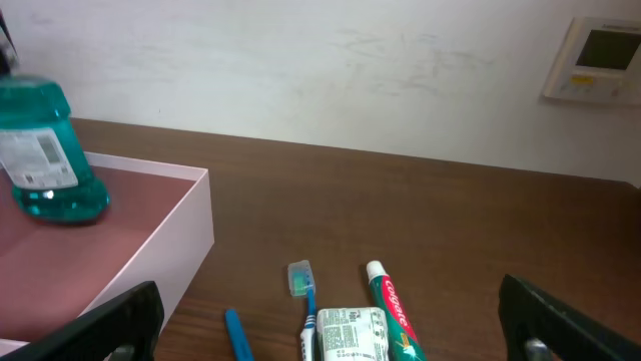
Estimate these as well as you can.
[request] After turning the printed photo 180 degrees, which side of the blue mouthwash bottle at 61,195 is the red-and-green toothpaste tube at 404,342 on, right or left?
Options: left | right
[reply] left
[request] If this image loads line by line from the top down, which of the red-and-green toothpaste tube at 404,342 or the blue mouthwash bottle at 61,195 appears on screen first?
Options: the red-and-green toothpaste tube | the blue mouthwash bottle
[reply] the blue mouthwash bottle
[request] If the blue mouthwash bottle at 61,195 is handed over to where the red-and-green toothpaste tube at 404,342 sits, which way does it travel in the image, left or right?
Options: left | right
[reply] right
